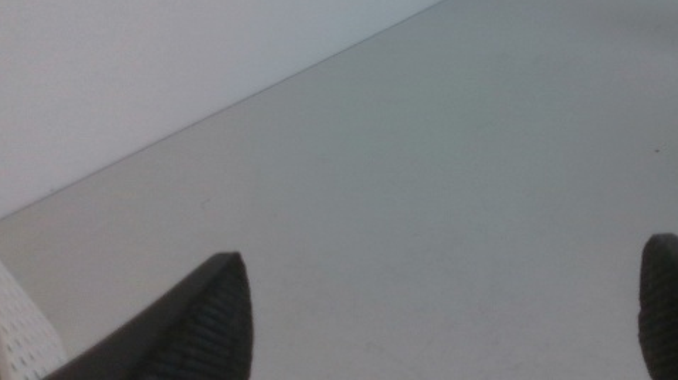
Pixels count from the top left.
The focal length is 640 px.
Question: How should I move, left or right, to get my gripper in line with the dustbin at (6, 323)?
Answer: left

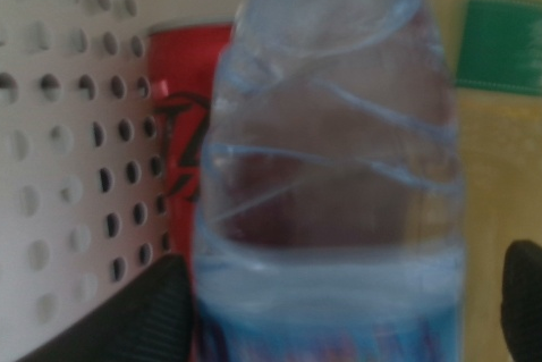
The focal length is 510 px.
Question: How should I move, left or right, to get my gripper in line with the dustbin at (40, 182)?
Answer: left

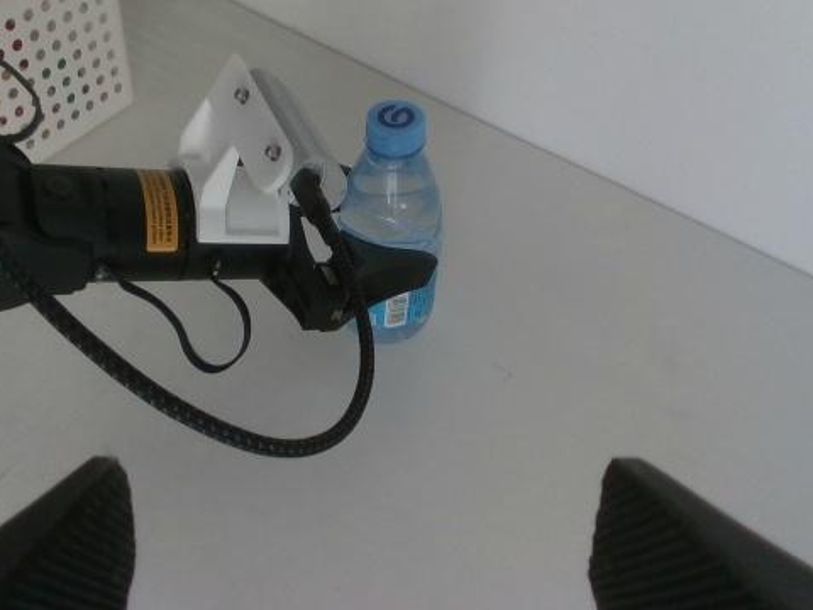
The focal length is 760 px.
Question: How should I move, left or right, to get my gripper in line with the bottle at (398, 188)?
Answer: right

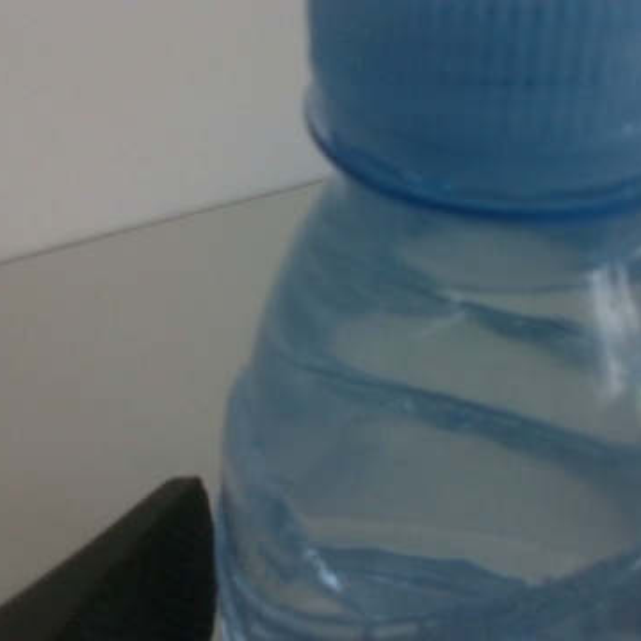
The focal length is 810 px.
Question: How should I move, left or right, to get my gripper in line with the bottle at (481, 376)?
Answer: right

